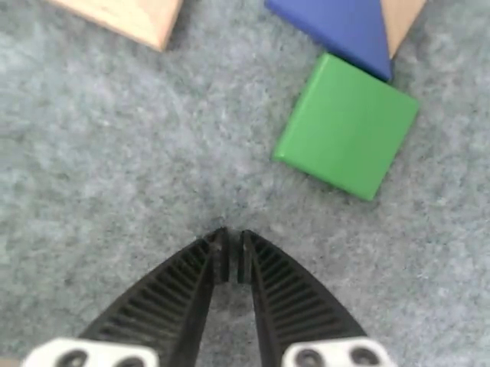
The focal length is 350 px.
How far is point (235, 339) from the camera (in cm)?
13.0
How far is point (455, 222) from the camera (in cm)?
13.4
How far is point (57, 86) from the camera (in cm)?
10.1
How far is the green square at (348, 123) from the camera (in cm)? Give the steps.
Physical size ≈ 3.5 cm
Edges: (321, 178), (372, 77)
Size in the image = √((372 - 321)² + (178 - 77)²) = 113 px
Distance = focal length · physical size / size in the image = 350 · 3.5 / 113 = 10.8 cm
